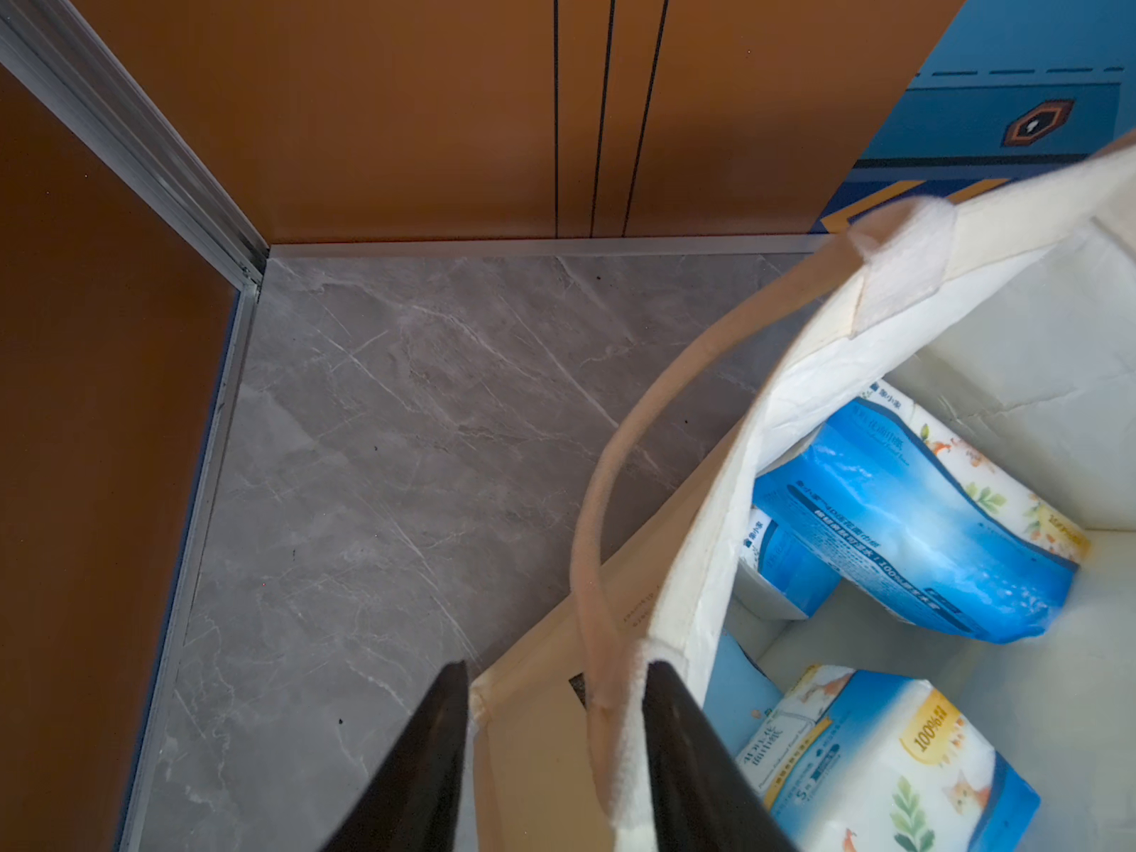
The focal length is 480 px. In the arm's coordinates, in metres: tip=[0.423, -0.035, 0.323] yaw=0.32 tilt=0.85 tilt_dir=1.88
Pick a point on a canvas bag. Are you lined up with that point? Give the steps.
Canvas bag: at (1115, 193)
Spot straight below the gripper: (558, 637)
Error right in the image: about 0.198 m
Error up in the image: about 0.142 m
Image right, in the arm's axes = (cos(yaw), sin(yaw)) = (cos(0.32), sin(0.32)) = (0.949, 0.315)
Image up, in the arm's axes = (-sin(yaw), cos(yaw)) = (-0.315, 0.949)
Move = error right * image right + error up * image up = 0.198 * (0.949, 0.315) + 0.142 * (-0.315, 0.949) = (0.143, 0.197) m
New position = tip + move = (0.423, -0.035) + (0.143, 0.197) = (0.566, 0.162) m
Distance to move = sqrt(0.143^2 + 0.197^2) = 0.243 m
Lined up (within 0.02 m)? 0.243 >= 0.02, so no
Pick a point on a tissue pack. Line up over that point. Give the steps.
Tissue pack: at (869, 767)
Spot straight below the gripper: (558, 637)
Error right in the image: about 0.135 m
Error up in the image: about -0.046 m
Image right, in the arm's axes = (cos(yaw), sin(yaw)) = (cos(0.32), sin(0.32)) = (0.949, 0.315)
Image up, in the arm's axes = (-sin(yaw), cos(yaw)) = (-0.315, 0.949)
Move = error right * image right + error up * image up = 0.135 * (0.949, 0.315) + (-0.046) * (-0.315, 0.949) = (0.143, -0.001) m
New position = tip + move = (0.423, -0.035) + (0.143, -0.001) = (0.566, -0.036) m
Distance to move = sqrt(0.143^2 + (-0.001)^2) = 0.143 m
Lined up before the move (within 0.02 m)? 0.143 >= 0.02, so no
